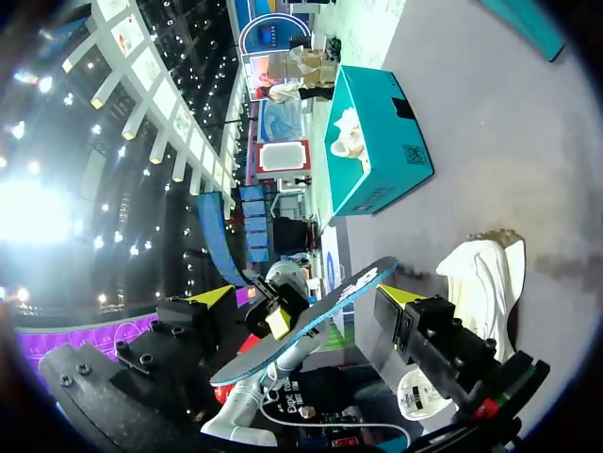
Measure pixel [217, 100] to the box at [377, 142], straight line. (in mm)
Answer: 9856
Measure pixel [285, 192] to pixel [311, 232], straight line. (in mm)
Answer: 1975
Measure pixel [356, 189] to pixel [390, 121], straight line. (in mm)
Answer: 158
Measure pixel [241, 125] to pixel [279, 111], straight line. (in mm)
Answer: 2116
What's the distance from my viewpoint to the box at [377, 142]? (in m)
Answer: 0.320
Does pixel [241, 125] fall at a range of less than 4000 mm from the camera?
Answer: no
